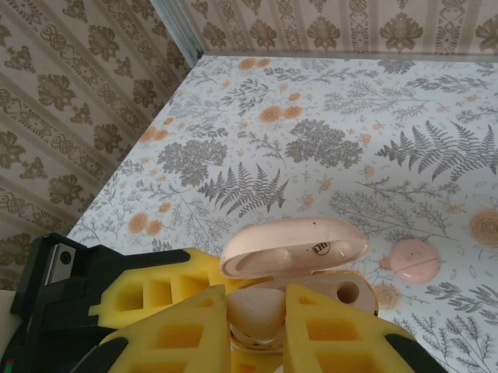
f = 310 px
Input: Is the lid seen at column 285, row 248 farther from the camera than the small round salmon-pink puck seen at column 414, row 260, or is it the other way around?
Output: the small round salmon-pink puck
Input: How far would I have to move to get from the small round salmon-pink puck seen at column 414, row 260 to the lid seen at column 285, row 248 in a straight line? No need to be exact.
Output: ~11 inches
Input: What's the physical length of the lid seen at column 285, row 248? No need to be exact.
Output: ~2 inches
